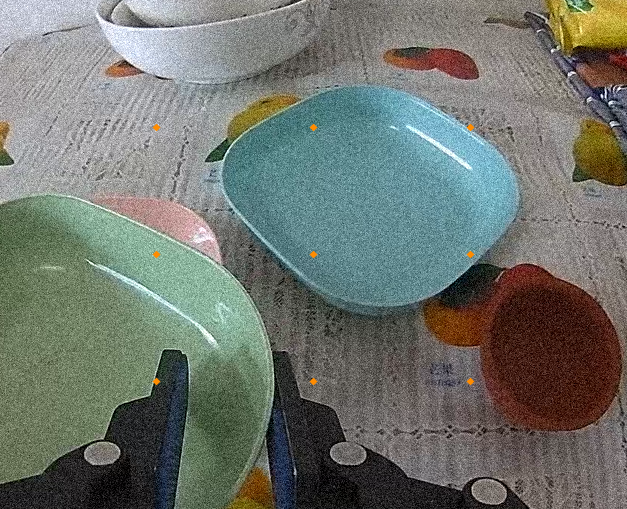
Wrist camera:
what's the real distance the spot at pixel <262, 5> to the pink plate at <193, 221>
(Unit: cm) As the crow flies, the spot at pixel <262, 5> to the pink plate at <193, 221> is 18.7 centimeters.
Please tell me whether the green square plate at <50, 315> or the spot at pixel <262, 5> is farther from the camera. Of the pair the green square plate at <50, 315> and the spot at pixel <262, 5>, the one farther out is the spot at pixel <262, 5>.
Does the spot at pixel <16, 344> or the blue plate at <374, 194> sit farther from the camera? Comparing the blue plate at <374, 194> and the spot at pixel <16, 344>, the more distant object is the blue plate at <374, 194>.
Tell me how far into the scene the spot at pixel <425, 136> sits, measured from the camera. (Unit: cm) The spot at pixel <425, 136> is at a depth of 28.0 centimeters.
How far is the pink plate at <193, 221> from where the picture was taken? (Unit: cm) The pink plate at <193, 221> appears at a camera distance of 21.6 centimeters.
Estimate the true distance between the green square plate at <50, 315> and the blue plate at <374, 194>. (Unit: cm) The distance from the green square plate at <50, 315> to the blue plate at <374, 194> is 18.3 centimeters.
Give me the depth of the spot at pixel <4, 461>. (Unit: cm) The depth at the spot at pixel <4, 461> is 11.8 centimeters.
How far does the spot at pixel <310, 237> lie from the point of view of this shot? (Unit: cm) The depth at the spot at pixel <310, 237> is 24.4 centimeters.
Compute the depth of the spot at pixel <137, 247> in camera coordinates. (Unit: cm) The distance from the camera to the spot at pixel <137, 247> is 14.1 centimeters.
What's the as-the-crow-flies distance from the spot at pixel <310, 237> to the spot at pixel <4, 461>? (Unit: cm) From the spot at pixel <310, 237> to the spot at pixel <4, 461> it is 17.9 centimeters.
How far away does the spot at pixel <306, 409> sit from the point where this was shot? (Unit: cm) In camera coordinates, the spot at pixel <306, 409> has a depth of 9.8 centimeters.
